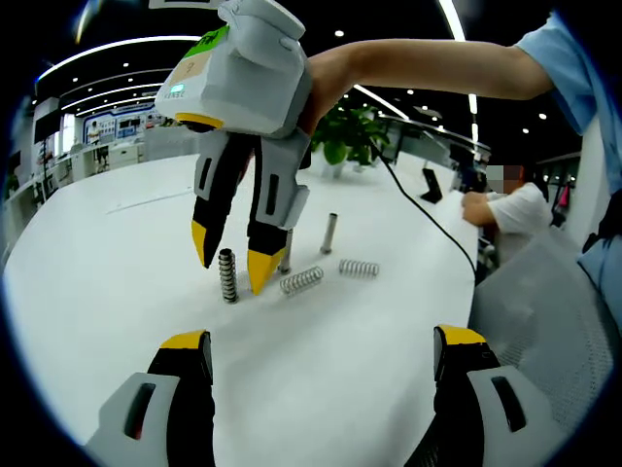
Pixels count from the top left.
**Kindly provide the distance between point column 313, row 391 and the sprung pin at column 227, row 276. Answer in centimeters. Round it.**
12 centimetres.

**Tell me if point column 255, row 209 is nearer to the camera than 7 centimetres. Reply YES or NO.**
NO.

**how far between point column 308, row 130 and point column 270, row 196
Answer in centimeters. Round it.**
6 centimetres.

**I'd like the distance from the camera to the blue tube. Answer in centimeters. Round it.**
Not in this picture.

